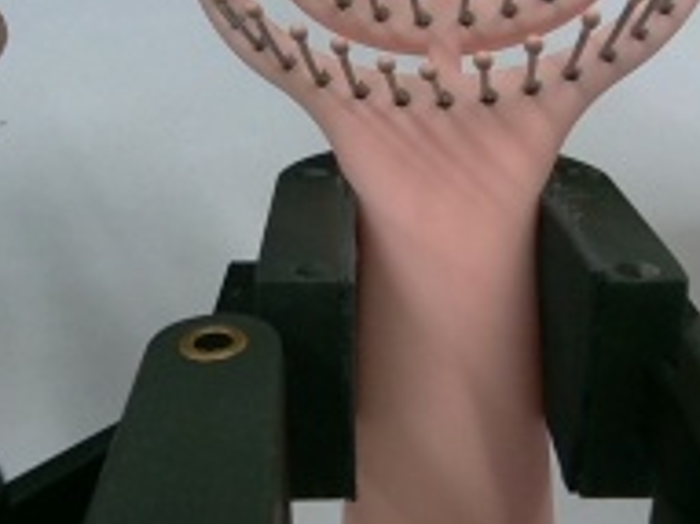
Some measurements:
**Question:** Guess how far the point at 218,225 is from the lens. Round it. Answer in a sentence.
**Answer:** From where the picture was taken, the point at 218,225 is about 28 centimetres away.

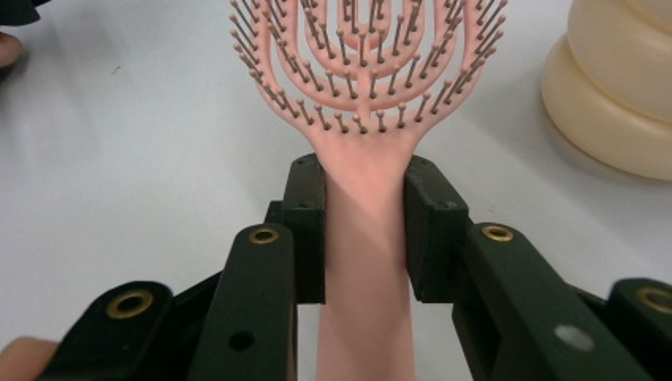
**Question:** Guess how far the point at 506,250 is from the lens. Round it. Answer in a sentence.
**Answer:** From where the picture was taken, the point at 506,250 is about 7 centimetres away.

